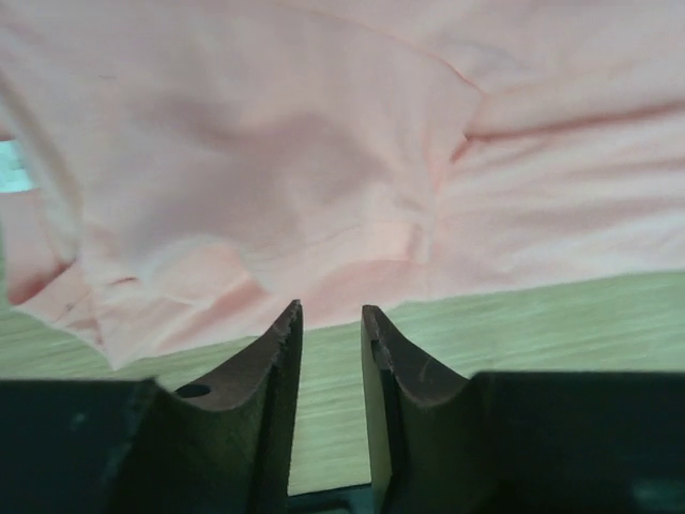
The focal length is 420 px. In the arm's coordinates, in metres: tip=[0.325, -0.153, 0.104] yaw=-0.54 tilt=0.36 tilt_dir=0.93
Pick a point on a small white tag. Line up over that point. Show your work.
Small white tag: pixel (15, 181)
Where the gripper would land: (329, 209)
Gap right in the picture ≈ -0.155 m
Gap up in the picture ≈ 0.020 m
Picture right, in the arm's axes = (cos(yaw), sin(yaw)) = (cos(-0.54), sin(-0.54)) = (0.858, -0.514)
Picture up, in the arm's axes = (-sin(yaw), cos(yaw)) = (0.514, 0.858)
Move = gap right * picture right + gap up * picture up = -0.155 * (0.858, -0.514) + 0.020 * (0.514, 0.858) = (-0.123, 0.097) m
Goal = tip + move = (0.325, -0.153) + (-0.123, 0.097) = (0.202, -0.056) m
Length of the move = sqrt((-0.123)^2 + 0.097^2) = 0.157 m
Lined up before moving (within 0.02 m)? 0.157 >= 0.02, so no
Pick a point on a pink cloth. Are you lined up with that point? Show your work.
Pink cloth: pixel (237, 157)
Where the gripper would land: (329, 209)
Gap right in the picture ≈ -0.046 m
Gap up in the picture ≈ 0.028 m
Picture right, in the arm's axes = (cos(yaw), sin(yaw)) = (cos(-0.54), sin(-0.54)) = (0.858, -0.514)
Picture up, in the arm's axes = (-sin(yaw), cos(yaw)) = (0.514, 0.858)
Move = gap right * picture right + gap up * picture up = -0.046 * (0.858, -0.514) + 0.028 * (0.514, 0.858) = (-0.025, 0.048) m
Goal = tip + move = (0.325, -0.153) + (-0.025, 0.048) = (0.300, -0.105) m
Length of the move = sqrt((-0.025)^2 + 0.048^2) = 0.054 m
Lined up (within 0.02 m)? 0.054 >= 0.02, so no
